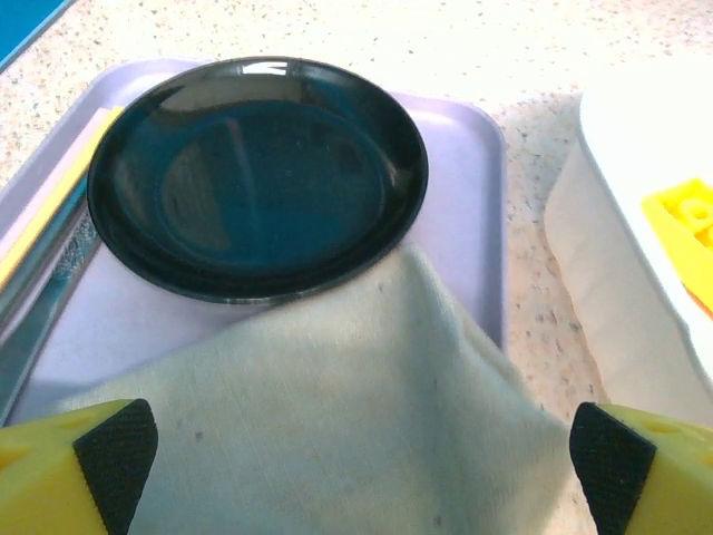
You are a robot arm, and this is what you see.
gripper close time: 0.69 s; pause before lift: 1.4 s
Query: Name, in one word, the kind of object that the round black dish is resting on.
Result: Tray
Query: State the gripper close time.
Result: 0.69 s
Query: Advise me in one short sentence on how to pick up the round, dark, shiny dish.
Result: Grip it by the raised rim and keep it level as you lift.
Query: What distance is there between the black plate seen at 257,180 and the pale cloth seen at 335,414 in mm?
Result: 116
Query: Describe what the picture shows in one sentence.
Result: A black plate and a pale cloth lie on a lavender tray on a speckled tabletop, beside a white container with a yellow toy brick in it.
